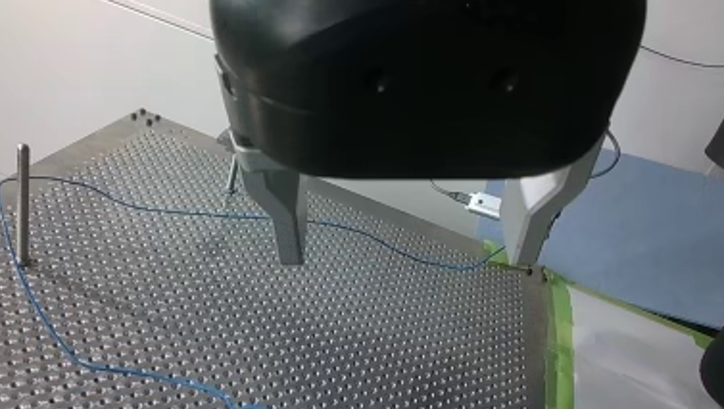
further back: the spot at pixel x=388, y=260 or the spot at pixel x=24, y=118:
the spot at pixel x=24, y=118
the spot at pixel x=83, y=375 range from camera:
23 in
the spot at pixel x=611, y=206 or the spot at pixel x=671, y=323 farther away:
the spot at pixel x=611, y=206
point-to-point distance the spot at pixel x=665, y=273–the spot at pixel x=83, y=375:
41 in
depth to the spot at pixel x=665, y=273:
45 in
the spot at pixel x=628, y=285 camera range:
44 in
